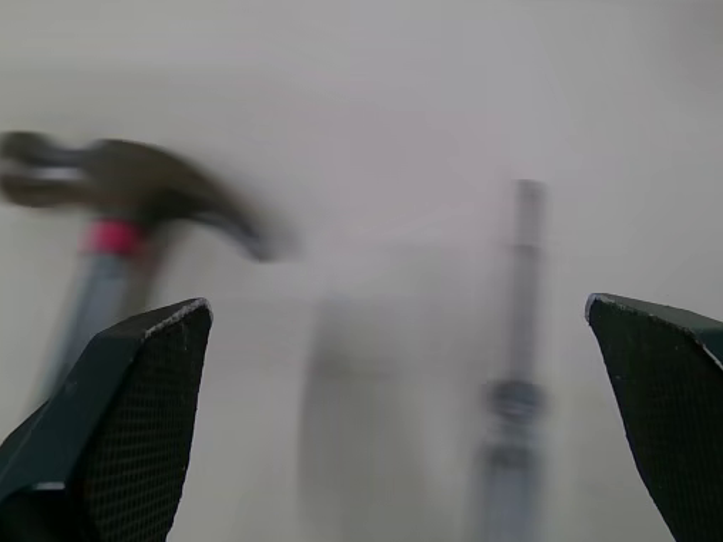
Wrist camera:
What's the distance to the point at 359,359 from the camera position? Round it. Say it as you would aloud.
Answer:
Twelve centimetres.
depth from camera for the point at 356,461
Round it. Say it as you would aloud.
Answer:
Eleven centimetres.
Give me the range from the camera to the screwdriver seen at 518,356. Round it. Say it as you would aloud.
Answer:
Twelve centimetres.
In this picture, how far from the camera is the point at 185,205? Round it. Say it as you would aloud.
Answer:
Thirteen centimetres.
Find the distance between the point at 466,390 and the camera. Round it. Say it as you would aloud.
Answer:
Twelve centimetres.
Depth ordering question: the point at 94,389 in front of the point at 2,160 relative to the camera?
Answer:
Yep.
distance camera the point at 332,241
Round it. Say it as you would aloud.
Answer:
Fourteen centimetres.
